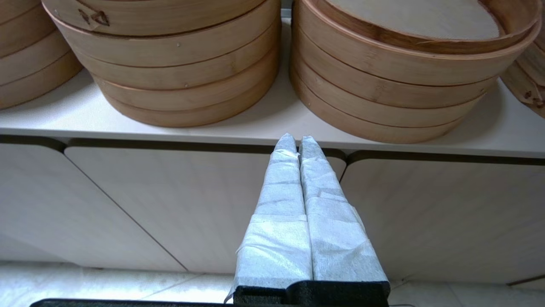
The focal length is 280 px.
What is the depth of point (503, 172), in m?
0.40
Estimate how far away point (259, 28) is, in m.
0.31
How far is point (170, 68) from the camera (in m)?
0.30
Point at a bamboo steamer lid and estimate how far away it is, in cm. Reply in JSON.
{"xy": [144, 17], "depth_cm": 25.3}
